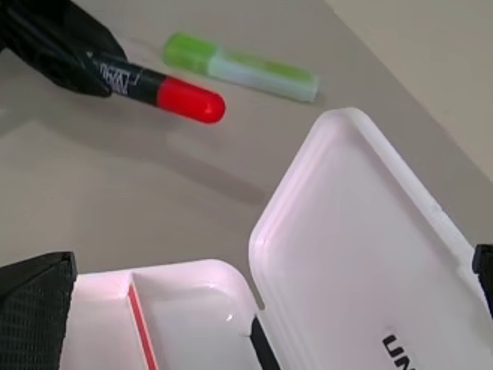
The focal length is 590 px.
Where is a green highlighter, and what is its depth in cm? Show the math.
Position in the image: (189, 53)
Endpoints: (165, 46), (316, 87)
Apparent size = √((316 − 165)² + (87 − 46)²) = 156 px
True size ≈ 11.5 cm
Depth = focal length × true size ÷ apparent size = 590 × 11.5 ÷ 156 = 43.5 cm
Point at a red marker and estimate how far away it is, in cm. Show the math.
Position in the image: (129, 80)
Endpoints: (97, 69), (223, 113)
Apparent size = √((223 − 97)² + (113 − 69)²) = 133 px
True size ≈ 7.1 cm
Depth = focal length × true size ÷ apparent size = 590 × 7.1 ÷ 133 = 31.5 cm
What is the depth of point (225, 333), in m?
0.263
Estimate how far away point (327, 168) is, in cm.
23.0
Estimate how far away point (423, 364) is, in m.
0.186
